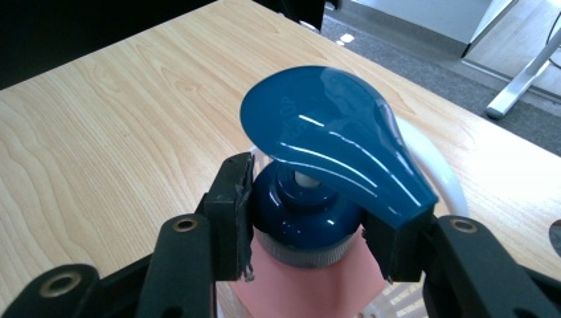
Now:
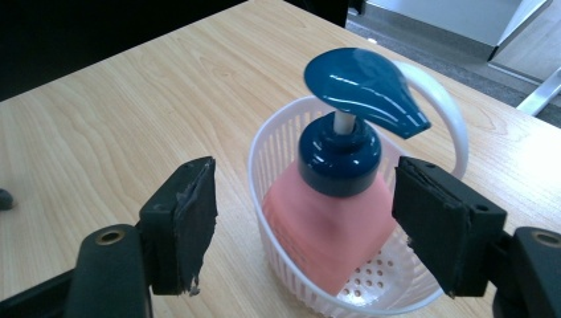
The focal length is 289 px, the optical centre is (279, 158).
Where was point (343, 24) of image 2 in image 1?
[319, 24]
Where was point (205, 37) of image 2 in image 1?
[168, 44]
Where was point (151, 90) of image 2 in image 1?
[104, 108]
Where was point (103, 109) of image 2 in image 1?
[47, 131]
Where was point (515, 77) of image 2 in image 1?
[487, 74]
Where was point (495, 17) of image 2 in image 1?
[468, 15]
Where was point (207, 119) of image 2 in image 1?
[167, 143]
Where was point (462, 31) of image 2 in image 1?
[437, 27]
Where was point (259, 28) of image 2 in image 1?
[228, 33]
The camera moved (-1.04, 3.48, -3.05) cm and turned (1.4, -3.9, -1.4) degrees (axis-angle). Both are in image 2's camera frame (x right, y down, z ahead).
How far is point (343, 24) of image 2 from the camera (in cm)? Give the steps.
Match in image 1: (319, 24)
Lens distortion: small
Corrected for the turn = (319, 24) rotated by (-1.4, 3.9, 1.4) degrees = (342, 32)
Shift in y = 32 - 24 = 8 px, too small to triangulate
Depth: about 138.9 cm
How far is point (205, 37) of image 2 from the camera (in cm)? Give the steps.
Match in image 1: (168, 44)
Lens distortion: small
Corrected for the turn = (168, 44) rotated by (-1.4, 3.9, 1.4) degrees = (194, 52)
Shift in y = 52 - 37 = 15 px
Pixels from centre = 52 - 158 = -106 px
Depth = (focal length * move down - pixels from centre * move ahead) / shift = (289 * 3.48 - (-106) * (-3.05)) / 15 = (1005.72 - 323.3) / 15 = 682.42 / 15 = 45.5 cm
